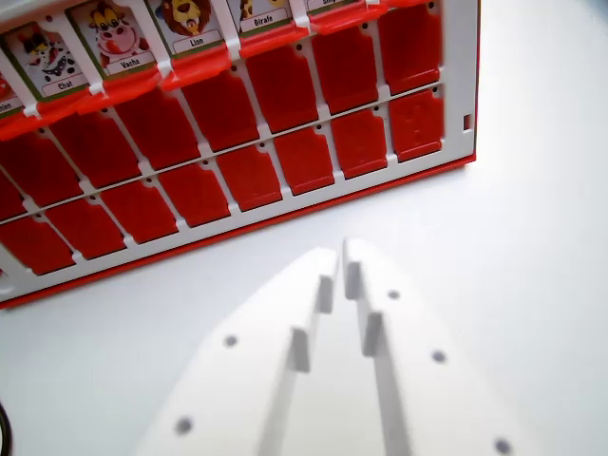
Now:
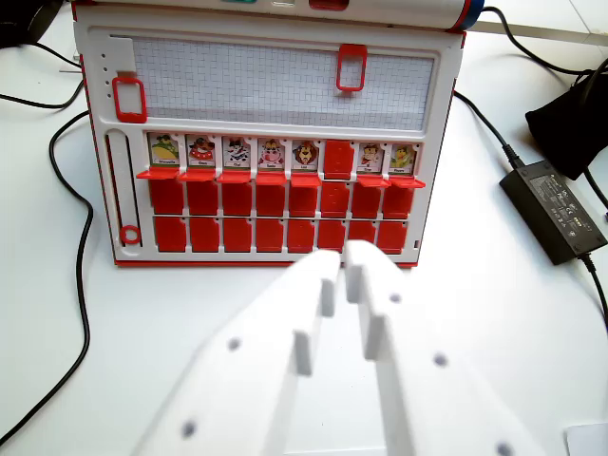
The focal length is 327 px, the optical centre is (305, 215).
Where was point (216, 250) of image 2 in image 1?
[122, 245]
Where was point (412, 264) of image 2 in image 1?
[466, 159]
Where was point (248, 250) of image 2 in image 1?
[176, 229]
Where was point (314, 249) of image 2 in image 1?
[286, 192]
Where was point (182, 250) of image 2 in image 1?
[71, 262]
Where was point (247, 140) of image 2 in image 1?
[46, 24]
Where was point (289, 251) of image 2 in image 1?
[243, 209]
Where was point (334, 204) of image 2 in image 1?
[288, 98]
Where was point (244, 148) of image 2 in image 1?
[57, 46]
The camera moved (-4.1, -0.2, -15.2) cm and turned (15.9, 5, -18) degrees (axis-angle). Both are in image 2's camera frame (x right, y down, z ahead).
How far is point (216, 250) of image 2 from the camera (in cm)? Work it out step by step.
In image 1: (122, 245)
Lens distortion: small
Corrected for the turn = (122, 245) rotated by (-15.9, -5, 18) degrees = (59, 273)
Disparity in x = 59 − 216 = -157 px
Pixels from centre = 59 − 305 = -246 px
Depth = (focal length × move right − pixels from centre × move ahead) ÷ disparity = (327 × (-4.1) − (-246) × (-15.2)) ÷ (-157) = (-1340.7 − 3739.2) ÷ (-157) = -5079.9 ÷ (-157) = 32.4 cm
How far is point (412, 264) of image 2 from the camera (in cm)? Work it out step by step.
In image 1: (466, 159)
Lens distortion: small
Corrected for the turn = (466, 159) rotated by (-15.9, -5, 18) degrees = (429, 296)
Disparity in y = 296 − 264 = 32 px
Pixels from centre = 296 − 215 = 81 px
Depth = (focal length × move down − pixels from centre × move ahead) ÷ disparity = (327 × (-0.2) − 81 × (-15.2)) ÷ 32 = (-65.4 − (-1231.2)) ÷ 32 = 1165.8 ÷ 32 = 36.4 cm
